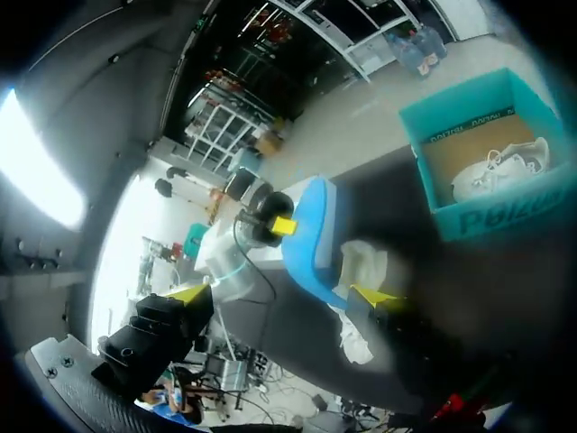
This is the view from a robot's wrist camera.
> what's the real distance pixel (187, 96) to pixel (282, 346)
5.27m
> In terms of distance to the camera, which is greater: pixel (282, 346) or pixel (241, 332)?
Pixel (241, 332)
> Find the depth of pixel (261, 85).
3.85m
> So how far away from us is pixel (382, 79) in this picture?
1.71m
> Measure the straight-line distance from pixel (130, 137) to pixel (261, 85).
3.45m
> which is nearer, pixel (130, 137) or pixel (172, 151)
Pixel (130, 137)
